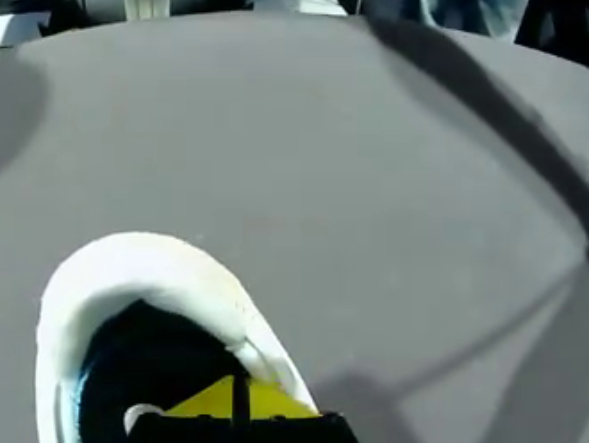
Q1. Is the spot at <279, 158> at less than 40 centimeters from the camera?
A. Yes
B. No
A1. A

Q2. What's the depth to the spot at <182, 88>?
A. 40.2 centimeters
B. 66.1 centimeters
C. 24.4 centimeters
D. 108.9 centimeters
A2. C

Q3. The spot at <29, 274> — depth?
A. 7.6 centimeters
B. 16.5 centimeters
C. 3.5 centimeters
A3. B

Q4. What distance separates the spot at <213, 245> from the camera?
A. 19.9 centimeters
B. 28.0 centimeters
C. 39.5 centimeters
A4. A

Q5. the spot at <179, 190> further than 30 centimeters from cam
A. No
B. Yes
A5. A

